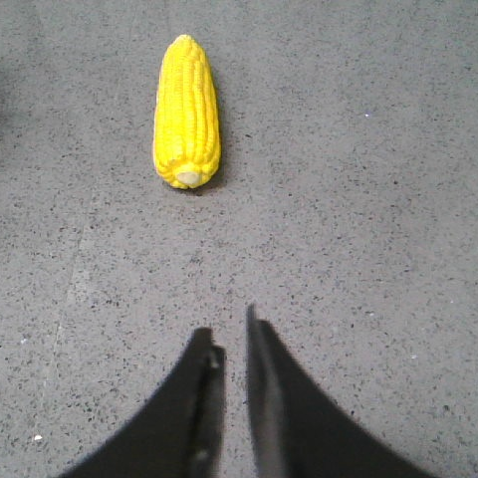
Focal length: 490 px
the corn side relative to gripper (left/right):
left
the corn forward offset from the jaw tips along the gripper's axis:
28.6 cm
